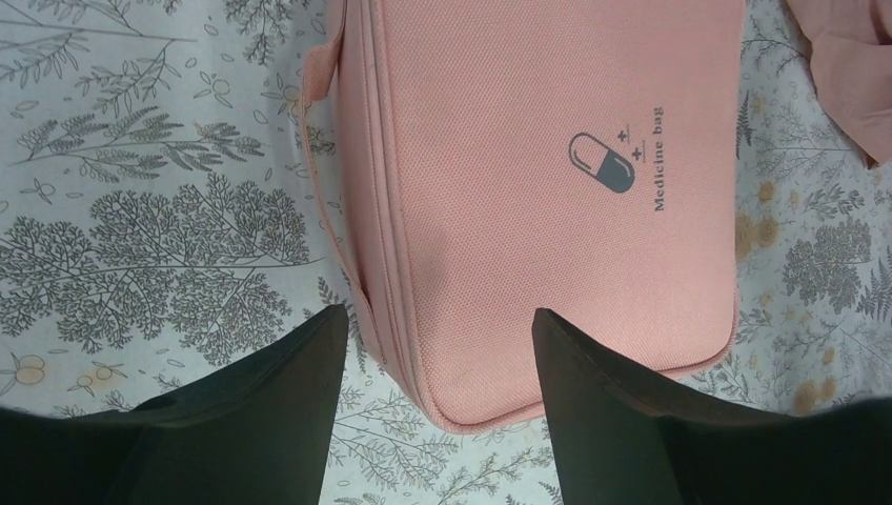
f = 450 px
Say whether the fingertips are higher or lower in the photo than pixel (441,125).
lower

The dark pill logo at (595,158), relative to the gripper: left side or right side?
right

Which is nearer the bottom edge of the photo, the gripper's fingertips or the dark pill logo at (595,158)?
the gripper's fingertips

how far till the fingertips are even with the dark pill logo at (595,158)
about 9.2 cm

